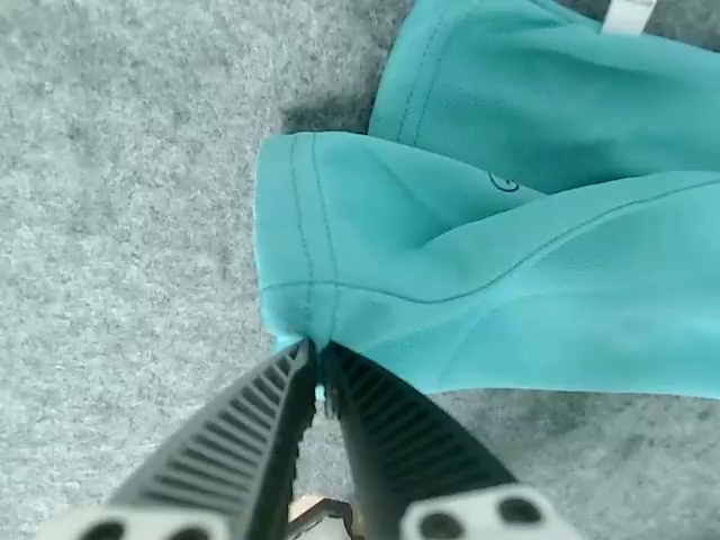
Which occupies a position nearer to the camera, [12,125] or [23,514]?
[12,125]

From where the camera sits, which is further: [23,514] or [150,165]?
[23,514]

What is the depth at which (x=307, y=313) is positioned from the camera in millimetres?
138

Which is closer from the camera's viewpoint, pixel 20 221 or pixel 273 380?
pixel 273 380

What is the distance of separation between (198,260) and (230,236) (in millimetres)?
16

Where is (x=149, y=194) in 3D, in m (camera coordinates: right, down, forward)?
(-0.073, -0.027, 0.178)

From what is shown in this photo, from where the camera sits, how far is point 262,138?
6.76 inches

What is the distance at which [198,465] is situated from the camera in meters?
0.09

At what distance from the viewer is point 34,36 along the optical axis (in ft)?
0.51

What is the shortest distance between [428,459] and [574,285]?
0.10 meters

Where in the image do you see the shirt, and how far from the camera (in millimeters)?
(506, 259), 150 millimeters

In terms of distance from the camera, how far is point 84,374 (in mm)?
211

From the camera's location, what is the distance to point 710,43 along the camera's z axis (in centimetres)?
16.6

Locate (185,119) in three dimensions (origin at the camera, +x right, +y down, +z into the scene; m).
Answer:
(-0.057, -0.050, 0.168)

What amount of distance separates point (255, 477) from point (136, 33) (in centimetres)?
13.8

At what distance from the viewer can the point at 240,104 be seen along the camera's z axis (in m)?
0.17

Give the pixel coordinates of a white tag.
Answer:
(629,15)

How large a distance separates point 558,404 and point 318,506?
0.12m

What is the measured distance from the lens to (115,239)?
0.607ft
